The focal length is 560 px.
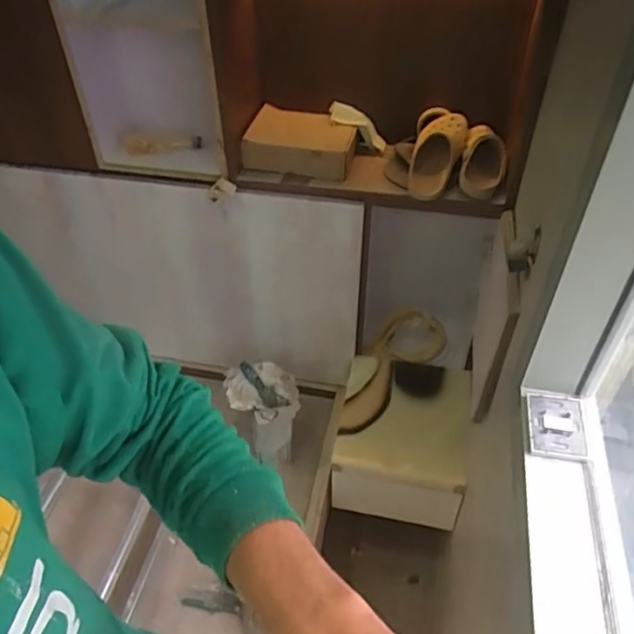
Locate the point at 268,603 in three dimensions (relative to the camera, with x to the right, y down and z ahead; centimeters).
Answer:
(-2.5, 14.7, 28.8)

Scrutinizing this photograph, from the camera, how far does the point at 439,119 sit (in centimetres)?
145.9

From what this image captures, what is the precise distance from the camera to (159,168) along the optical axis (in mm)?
1506

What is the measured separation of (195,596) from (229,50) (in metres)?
1.38

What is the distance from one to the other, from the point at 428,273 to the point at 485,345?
0.28 m

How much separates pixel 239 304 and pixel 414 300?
55.2cm

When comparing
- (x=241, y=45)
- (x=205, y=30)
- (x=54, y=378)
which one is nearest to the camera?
(x=54, y=378)

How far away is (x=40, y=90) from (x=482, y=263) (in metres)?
1.21

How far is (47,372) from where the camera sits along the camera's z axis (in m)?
0.29

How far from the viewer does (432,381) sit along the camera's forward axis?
5.538ft

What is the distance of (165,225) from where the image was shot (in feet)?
5.26

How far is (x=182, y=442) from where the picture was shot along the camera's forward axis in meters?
0.37

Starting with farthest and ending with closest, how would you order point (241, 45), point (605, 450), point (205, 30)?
point (241, 45), point (205, 30), point (605, 450)

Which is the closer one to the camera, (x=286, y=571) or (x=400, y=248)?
(x=286, y=571)

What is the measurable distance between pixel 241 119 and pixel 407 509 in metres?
1.13

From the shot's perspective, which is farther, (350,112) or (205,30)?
(350,112)

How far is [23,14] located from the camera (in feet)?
4.25

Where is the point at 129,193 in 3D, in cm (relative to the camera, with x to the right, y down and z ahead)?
(-51.0, -33.5, 152.9)

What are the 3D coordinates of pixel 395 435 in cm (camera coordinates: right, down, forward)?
(22.2, 33.3, 158.8)

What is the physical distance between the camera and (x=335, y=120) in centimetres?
150.6

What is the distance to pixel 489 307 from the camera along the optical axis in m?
1.57

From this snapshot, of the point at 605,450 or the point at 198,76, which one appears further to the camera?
the point at 198,76

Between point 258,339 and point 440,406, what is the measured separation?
1.990 ft
